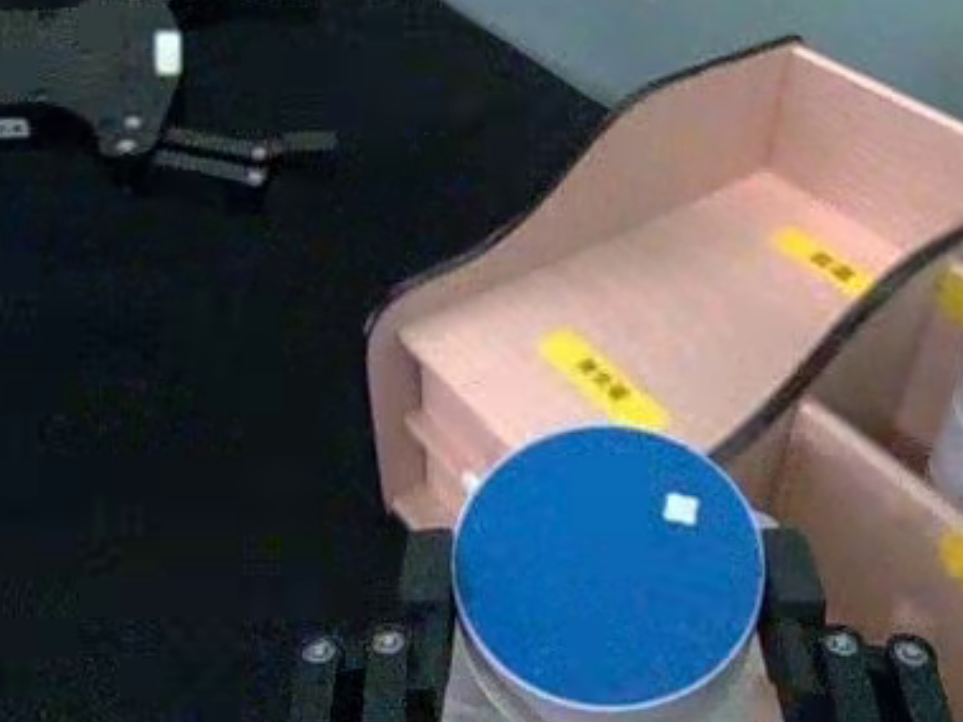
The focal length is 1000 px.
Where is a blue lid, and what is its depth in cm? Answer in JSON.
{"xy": [608, 555], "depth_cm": 15.0}
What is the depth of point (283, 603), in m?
0.33
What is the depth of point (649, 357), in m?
0.31
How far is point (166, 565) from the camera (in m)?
0.34
